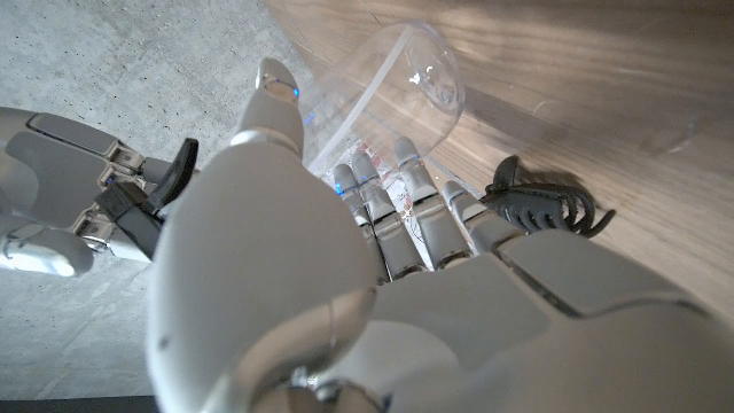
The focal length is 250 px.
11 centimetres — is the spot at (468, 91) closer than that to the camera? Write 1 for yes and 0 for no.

0

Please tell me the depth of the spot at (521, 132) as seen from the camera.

17.2 centimetres.

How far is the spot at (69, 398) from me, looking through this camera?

106.4 centimetres.

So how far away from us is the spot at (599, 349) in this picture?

4.7 centimetres.

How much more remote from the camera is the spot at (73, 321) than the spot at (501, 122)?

70.8 centimetres.

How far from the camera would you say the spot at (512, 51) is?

13.3 centimetres.

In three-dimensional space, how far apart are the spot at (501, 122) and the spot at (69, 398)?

175.9 centimetres.

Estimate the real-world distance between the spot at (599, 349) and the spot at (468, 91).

18.0 centimetres.

